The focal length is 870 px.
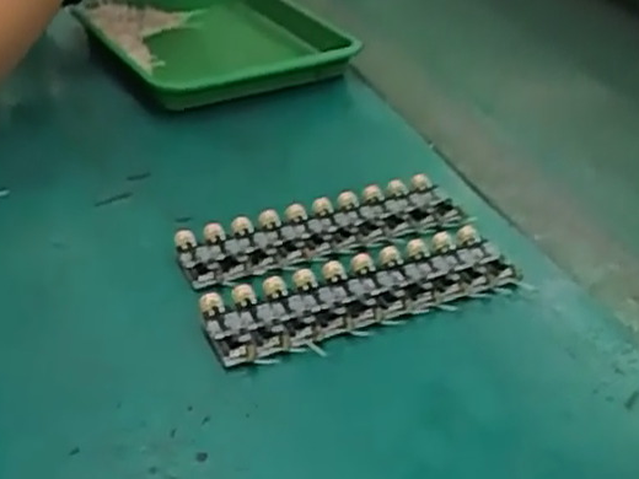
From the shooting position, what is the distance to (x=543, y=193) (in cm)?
50.1

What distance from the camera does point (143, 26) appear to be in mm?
724

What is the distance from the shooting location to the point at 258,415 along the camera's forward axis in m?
0.357

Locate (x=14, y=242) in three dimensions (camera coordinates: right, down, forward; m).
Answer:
(-0.163, 0.002, 0.475)

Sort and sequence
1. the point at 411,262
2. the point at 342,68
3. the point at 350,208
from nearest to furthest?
the point at 411,262 < the point at 350,208 < the point at 342,68

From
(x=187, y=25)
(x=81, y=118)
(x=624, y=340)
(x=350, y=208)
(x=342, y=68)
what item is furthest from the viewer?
(x=187, y=25)

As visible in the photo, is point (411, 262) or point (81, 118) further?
point (81, 118)

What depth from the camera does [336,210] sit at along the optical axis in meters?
0.486

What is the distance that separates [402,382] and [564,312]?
93 millimetres

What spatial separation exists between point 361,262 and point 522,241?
0.093 metres

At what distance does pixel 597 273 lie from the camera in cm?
44.3

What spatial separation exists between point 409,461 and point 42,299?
20.7 centimetres

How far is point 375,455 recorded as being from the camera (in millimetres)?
335

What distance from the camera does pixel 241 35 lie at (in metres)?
0.757

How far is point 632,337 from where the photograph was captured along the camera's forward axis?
397 mm

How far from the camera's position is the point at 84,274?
1.489 feet

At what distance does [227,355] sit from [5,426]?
0.305 feet

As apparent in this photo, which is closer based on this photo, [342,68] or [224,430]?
[224,430]

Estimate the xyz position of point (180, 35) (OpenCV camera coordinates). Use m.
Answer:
(-0.120, -0.176, 0.757)

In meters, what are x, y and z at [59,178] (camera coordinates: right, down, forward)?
(-0.158, -0.037, 0.540)

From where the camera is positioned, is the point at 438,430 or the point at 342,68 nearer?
the point at 438,430

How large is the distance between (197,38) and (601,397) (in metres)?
0.503

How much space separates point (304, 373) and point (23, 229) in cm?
19.9
